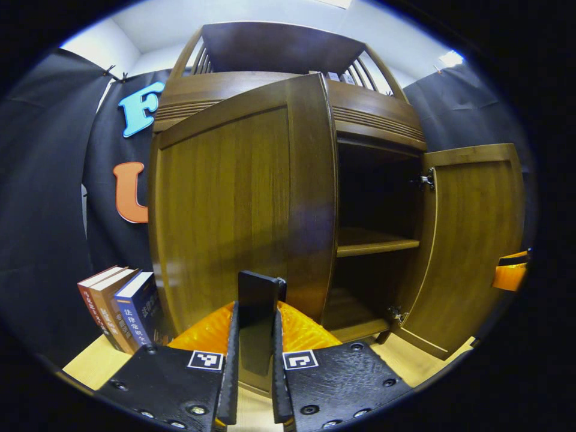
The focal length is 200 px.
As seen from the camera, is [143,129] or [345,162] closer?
[345,162]

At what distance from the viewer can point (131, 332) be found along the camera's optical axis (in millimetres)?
224

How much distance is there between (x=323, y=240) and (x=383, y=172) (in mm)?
469

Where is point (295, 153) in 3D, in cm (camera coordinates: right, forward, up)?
(0.7, 14.1, 5.5)

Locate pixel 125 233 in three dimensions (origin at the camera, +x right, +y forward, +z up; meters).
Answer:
(-0.653, 0.572, -0.083)

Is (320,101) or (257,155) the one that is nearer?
(320,101)

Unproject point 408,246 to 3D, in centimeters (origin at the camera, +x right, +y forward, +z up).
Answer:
(26.5, 35.2, -7.2)

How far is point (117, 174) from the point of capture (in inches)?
21.08

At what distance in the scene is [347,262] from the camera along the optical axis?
2.145ft

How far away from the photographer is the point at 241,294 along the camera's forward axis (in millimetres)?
123

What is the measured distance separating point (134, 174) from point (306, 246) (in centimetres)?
78.7

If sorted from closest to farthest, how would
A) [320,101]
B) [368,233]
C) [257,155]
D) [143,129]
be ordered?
1. [320,101]
2. [257,155]
3. [368,233]
4. [143,129]

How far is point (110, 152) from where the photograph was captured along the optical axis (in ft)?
1.67

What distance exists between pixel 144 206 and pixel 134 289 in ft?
1.61

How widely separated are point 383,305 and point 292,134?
56.7 cm

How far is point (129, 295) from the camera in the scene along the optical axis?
0.23 m

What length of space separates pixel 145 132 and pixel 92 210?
45.4 centimetres

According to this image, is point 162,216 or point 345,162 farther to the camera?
point 345,162

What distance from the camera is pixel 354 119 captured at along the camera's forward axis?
295 mm

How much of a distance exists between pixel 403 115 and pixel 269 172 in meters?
0.39

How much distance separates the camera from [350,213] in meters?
0.64

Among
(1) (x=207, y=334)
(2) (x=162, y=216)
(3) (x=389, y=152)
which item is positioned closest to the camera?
(1) (x=207, y=334)

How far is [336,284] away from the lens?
670 mm
